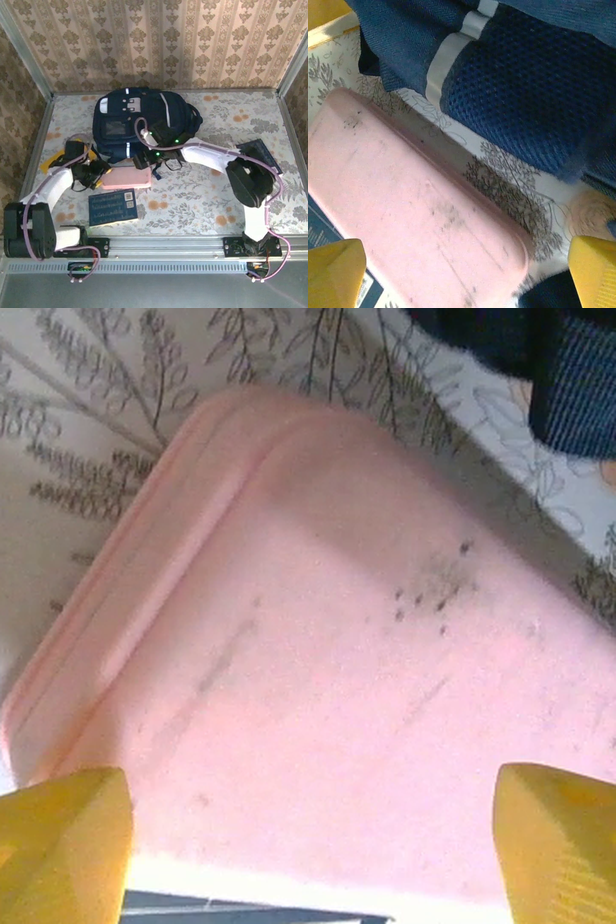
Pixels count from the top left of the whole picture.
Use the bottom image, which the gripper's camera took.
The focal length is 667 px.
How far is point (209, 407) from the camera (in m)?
0.110
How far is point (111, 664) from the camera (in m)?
0.100
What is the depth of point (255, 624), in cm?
10.1
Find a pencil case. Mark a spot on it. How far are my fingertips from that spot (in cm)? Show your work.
Where the fingertips would meet: at (314, 794), depth ≈ 9.4 cm
Pencil case: at (347, 670), depth ≈ 11.5 cm
Forward = object depth - fingertip depth = 11.5 - 9.4 = 2.1 cm
Right of the fingertips ≈ 0.6 cm
Down from the fingertips ≈ -1.4 cm
Distance = √(forward² + right² + down²) = √(2.1² + 0.6² + (-1.4)²) = 2.6 cm
